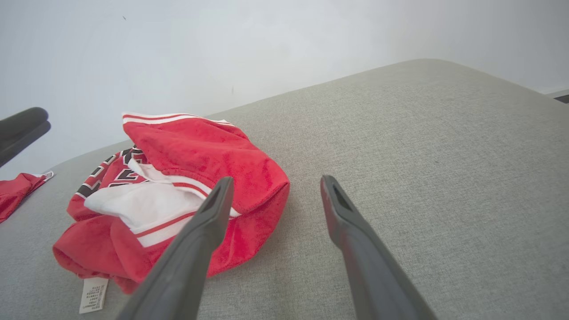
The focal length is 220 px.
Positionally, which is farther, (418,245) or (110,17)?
(110,17)

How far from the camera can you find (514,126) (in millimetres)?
220

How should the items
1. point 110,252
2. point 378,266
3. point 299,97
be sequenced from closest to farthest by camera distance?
point 378,266
point 110,252
point 299,97

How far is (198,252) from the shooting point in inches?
2.84

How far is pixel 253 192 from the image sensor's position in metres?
0.171

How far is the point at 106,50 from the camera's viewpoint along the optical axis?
0.539 metres

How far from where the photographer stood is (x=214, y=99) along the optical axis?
2.066ft

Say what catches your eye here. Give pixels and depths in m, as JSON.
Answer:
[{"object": "grey cushion", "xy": [422, 178], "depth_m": 0.202}, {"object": "garment", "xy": [200, 156], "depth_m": 0.184}]

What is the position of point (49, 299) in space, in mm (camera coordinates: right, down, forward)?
(-249, 129, 211)

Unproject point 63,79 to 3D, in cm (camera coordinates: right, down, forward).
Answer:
(-62.2, -27.2, 57.0)

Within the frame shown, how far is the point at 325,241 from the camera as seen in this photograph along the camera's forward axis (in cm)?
18.4

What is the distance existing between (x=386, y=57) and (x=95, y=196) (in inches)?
27.13

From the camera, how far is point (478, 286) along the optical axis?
0.458 feet

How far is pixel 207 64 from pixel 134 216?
20.46 inches

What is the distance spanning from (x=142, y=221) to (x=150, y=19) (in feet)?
1.862

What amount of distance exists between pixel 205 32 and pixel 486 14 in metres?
0.723

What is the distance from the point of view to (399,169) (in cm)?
21.5

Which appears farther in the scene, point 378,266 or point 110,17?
point 110,17
